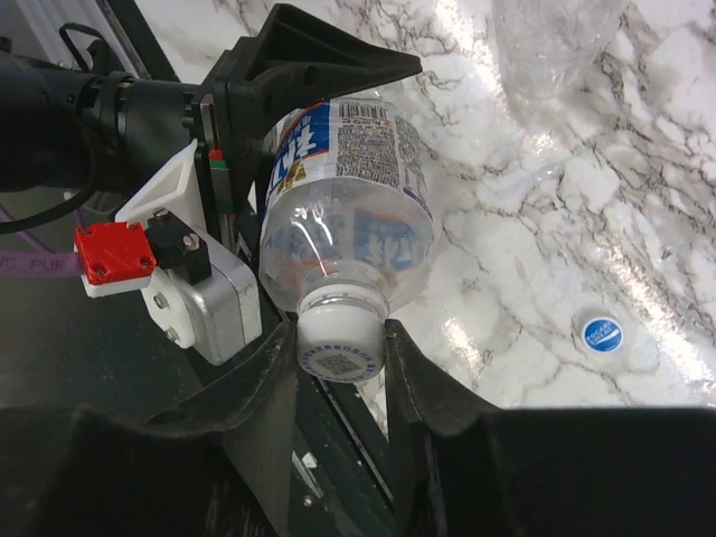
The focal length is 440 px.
**Work out how far the cap at (341, 329) is from the camera's viewpoint. I need it in cm. Round it.**
About 13 cm.

**Camera-to-bottle at (347, 232) range in cm? Round it.**
About 16 cm.

